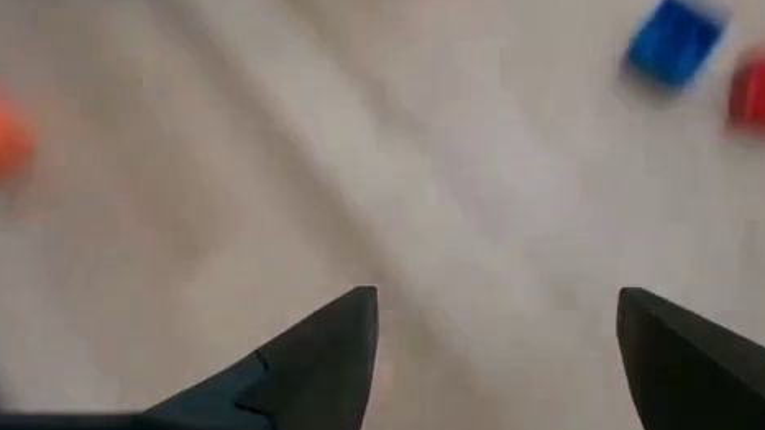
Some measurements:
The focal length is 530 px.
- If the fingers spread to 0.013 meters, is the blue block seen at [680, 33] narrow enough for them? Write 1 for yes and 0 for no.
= 0
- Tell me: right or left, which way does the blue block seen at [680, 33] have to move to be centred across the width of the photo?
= left
